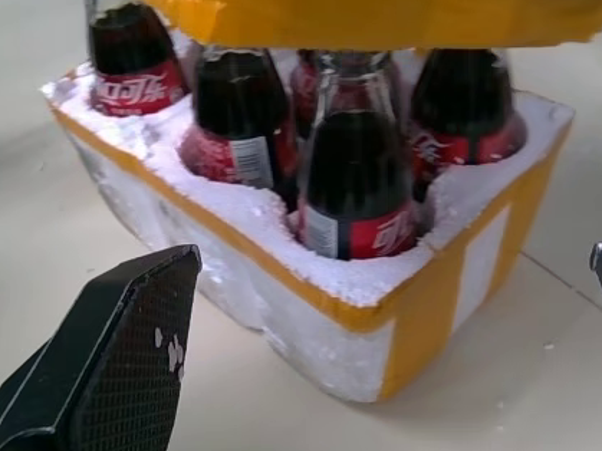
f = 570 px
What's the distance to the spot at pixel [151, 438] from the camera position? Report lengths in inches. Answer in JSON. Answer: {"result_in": 3.0}
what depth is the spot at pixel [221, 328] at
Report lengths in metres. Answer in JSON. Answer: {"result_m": 0.332}
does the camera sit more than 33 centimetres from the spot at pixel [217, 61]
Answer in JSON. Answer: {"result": false}
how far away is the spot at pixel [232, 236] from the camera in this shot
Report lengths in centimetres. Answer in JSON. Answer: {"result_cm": 24.7}
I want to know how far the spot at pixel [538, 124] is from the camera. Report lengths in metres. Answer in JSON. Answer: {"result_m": 0.272}
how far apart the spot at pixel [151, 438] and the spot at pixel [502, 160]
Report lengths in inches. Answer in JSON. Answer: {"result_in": 8.6}
